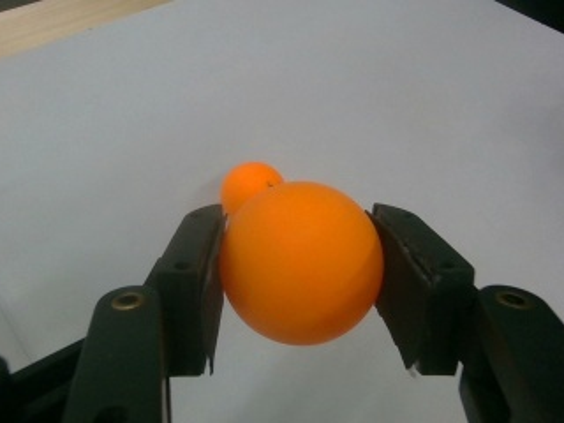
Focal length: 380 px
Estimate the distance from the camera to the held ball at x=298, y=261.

about 2.7 in

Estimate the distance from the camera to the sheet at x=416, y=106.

about 12.9 in

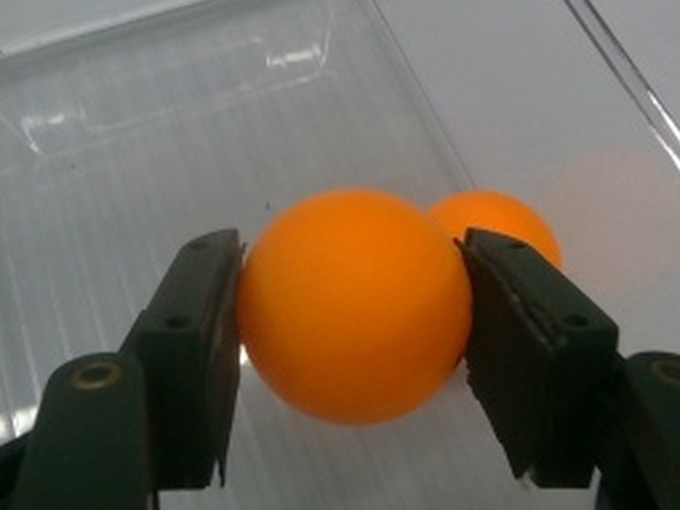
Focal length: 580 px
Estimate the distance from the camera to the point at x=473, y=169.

about 7.7 in

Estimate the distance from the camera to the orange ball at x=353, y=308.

about 3.3 in

